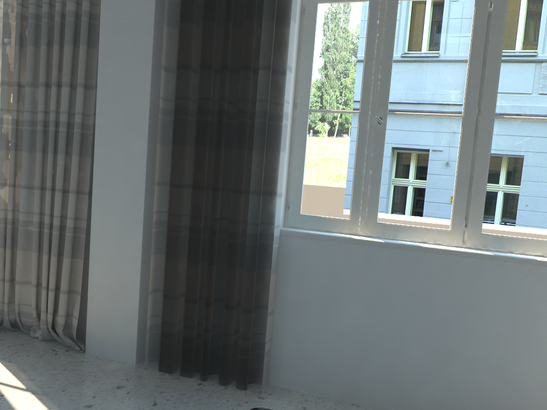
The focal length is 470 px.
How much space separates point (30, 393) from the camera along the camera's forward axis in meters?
2.46

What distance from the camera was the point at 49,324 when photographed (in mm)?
3064

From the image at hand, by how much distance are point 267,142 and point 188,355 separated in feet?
4.33

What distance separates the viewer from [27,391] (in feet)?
8.13

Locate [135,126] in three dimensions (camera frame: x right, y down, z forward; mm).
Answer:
(-819, -499, 2808)

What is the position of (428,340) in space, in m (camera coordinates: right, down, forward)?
(0.81, 0.68, 2.47)

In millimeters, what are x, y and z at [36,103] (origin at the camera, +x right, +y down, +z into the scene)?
(-1558, -704, 3108)

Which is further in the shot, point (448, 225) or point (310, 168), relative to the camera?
point (310, 168)

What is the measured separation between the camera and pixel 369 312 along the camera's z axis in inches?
101

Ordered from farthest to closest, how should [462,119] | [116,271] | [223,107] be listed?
1. [116,271]
2. [223,107]
3. [462,119]

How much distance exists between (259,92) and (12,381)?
6.77 ft

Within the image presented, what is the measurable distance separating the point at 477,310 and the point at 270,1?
1.92m

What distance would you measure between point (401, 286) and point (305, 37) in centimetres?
148

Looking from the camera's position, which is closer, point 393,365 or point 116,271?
point 393,365

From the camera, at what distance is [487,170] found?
2.43 metres

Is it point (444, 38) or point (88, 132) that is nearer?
point (444, 38)

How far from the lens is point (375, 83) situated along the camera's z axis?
2566mm

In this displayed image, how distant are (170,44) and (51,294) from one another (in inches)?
68.9

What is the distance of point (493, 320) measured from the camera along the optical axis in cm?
237

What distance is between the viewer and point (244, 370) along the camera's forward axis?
8.73ft

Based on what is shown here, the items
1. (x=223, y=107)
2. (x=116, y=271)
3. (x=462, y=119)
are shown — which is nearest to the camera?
(x=462, y=119)

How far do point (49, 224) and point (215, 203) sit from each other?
119cm

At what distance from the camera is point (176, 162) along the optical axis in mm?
2718
